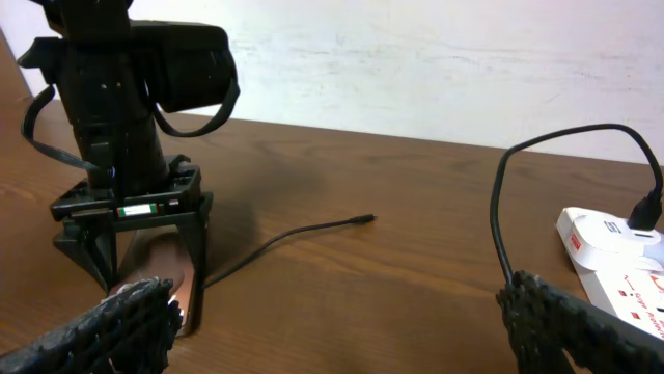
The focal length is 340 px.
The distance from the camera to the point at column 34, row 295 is thirty-two centimetres.
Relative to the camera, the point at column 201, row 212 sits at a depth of twenty-eight centimetres.
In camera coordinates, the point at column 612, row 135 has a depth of forty-nine centimetres.
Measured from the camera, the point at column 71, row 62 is twenty-one centimetres away.
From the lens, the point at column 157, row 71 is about twenty-five centimetres away.
